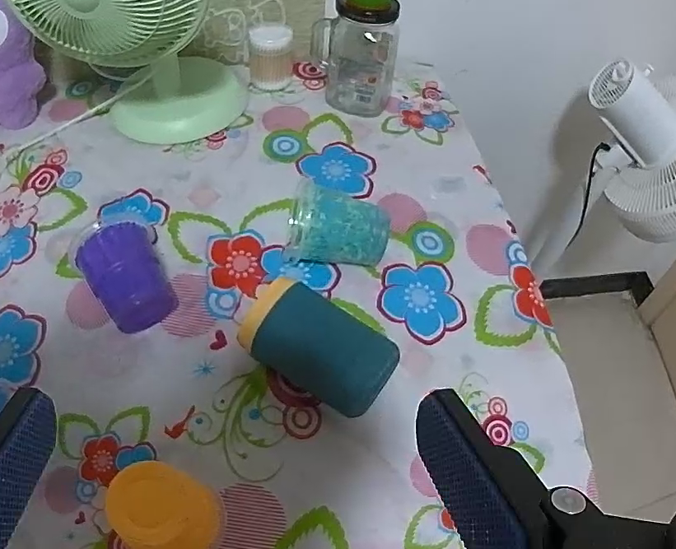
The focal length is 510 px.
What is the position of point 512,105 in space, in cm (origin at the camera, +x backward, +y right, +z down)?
(-79.5, 30.6, -27.7)

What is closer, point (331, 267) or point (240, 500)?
point (240, 500)

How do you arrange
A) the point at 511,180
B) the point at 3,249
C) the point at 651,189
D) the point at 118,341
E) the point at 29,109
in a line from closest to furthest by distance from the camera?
1. the point at 118,341
2. the point at 3,249
3. the point at 29,109
4. the point at 651,189
5. the point at 511,180

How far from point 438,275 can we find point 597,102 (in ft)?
1.410

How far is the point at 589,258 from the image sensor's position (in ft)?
4.156

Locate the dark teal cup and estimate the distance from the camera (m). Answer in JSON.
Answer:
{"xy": [321, 344], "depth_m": 0.356}

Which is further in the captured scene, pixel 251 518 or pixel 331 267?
pixel 331 267

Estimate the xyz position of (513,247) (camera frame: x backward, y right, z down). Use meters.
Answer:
(-0.498, 0.181, -0.026)

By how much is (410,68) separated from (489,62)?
14.5 centimetres

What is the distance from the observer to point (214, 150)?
1.777 ft

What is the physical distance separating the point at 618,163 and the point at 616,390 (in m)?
0.798

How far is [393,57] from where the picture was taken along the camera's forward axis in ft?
1.787

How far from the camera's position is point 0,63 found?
479 millimetres

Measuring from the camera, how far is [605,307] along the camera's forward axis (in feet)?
4.560

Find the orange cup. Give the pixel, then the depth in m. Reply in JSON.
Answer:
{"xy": [162, 514], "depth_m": 0.248}

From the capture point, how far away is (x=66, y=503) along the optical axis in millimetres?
308

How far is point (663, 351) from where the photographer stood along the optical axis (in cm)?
128.2

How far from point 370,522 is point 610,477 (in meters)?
1.093

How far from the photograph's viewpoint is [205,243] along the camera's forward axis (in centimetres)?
46.2
